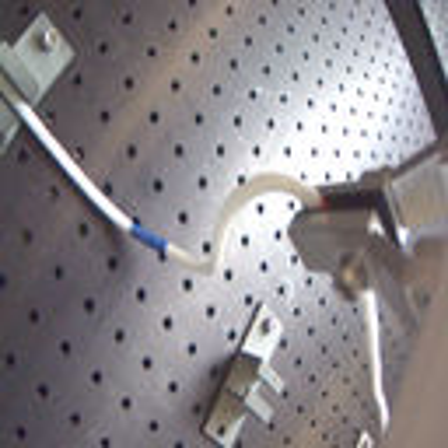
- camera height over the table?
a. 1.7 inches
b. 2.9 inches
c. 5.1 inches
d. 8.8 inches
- d
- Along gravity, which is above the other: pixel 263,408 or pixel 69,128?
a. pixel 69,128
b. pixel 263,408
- b
